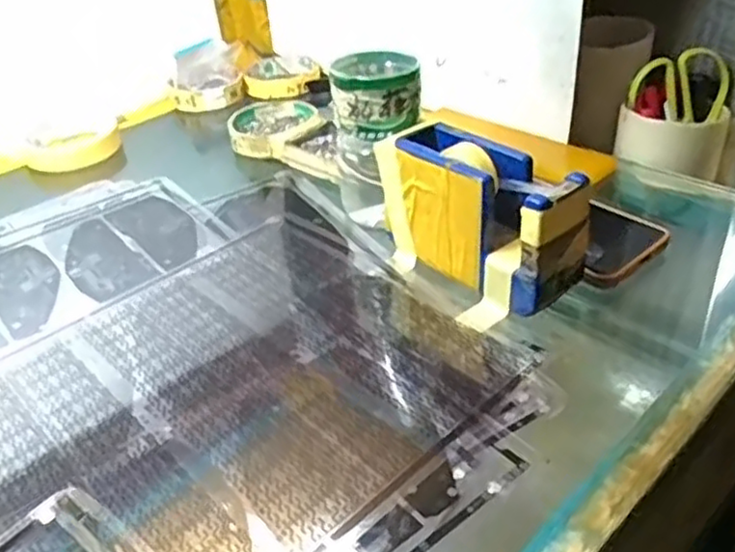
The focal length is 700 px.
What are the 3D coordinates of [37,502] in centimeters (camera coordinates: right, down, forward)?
(-15.6, 10.7, 33.2)

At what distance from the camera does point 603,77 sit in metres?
0.60

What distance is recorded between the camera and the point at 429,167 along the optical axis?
42.8 centimetres

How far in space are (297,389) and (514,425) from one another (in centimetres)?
11.7

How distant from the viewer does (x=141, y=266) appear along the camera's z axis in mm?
502

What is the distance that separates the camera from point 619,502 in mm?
314

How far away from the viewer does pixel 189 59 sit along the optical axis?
0.77 meters

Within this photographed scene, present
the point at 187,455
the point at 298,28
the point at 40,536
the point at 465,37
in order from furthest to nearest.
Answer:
the point at 298,28, the point at 465,37, the point at 187,455, the point at 40,536

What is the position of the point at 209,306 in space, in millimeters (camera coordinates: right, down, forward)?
(-102, 20, 452)

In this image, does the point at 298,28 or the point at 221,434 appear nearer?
the point at 221,434

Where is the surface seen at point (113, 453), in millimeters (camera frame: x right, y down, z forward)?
(-128, 89, 353)

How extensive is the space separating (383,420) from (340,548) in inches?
2.95

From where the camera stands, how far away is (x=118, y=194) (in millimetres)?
601

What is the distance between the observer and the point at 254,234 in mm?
526

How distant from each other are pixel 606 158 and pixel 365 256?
0.786ft

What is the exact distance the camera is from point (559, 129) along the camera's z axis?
60.4 centimetres

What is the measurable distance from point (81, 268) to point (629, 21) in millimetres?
523

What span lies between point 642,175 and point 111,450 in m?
0.45

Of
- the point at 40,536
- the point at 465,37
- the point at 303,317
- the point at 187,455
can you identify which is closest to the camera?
the point at 40,536

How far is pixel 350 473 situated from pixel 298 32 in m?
0.63

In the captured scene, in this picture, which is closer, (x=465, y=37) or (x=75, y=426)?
(x=75, y=426)

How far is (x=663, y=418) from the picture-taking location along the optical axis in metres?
0.35

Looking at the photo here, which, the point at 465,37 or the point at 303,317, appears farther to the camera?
the point at 465,37
